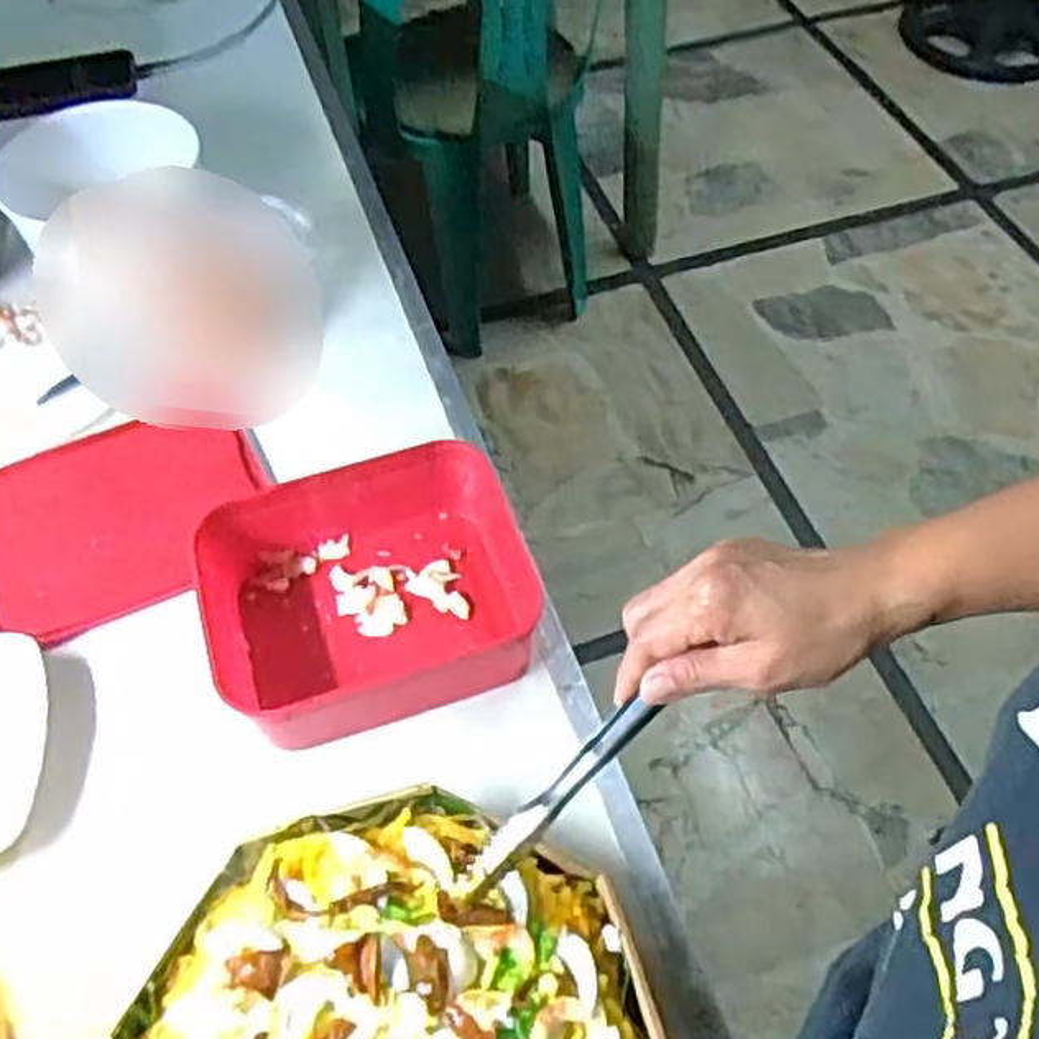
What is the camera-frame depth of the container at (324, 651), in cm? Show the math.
Edges: (205, 647), (529, 549)
Real span parallel to the image plane ≈ 21.5 cm
Span in the image = sqrt((529 - 205)^2 + (647 - 549)^2) = 338 px
Focal length ≈ 1000 px
Distance = focal length * real span / span in the image = 1000 * 21.5 / 338 = 63.6 cm
